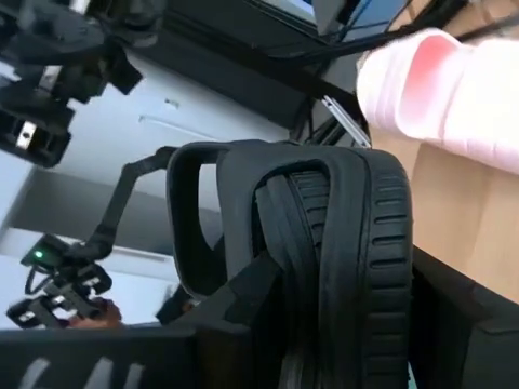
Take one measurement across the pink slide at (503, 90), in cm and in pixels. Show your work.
Physical size: about 10.0 cm
Opposite edges: (499, 167), (506, 40)
Apparent size = sqrt((506 - 499)^2 + (167 - 40)^2) = 127 px
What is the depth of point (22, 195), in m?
2.939
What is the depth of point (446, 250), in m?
0.340
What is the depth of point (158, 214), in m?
3.696
